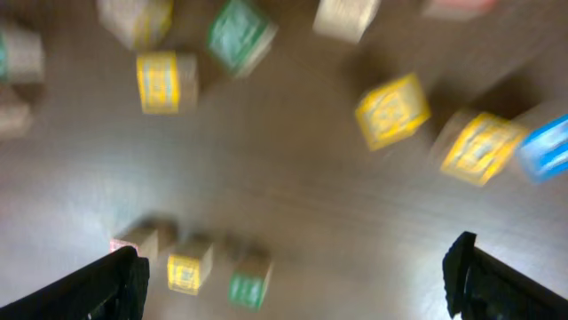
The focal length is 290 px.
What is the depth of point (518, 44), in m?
0.184
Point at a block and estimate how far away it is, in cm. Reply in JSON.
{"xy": [393, 110], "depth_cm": 18.2}
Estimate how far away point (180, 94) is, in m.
0.209
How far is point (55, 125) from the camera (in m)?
0.275
